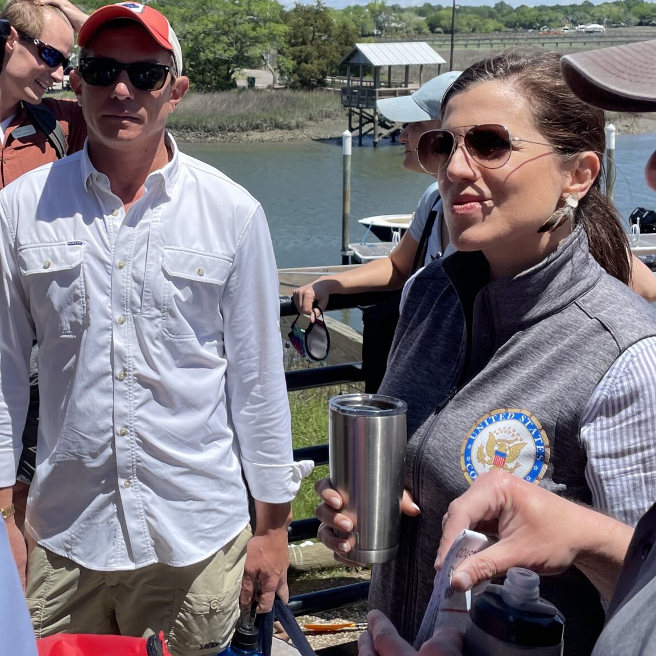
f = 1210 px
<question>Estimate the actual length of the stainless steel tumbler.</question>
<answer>Roughly 0.18 m</answer>
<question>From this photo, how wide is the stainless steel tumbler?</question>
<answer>Roughly 0.07 m</answer>
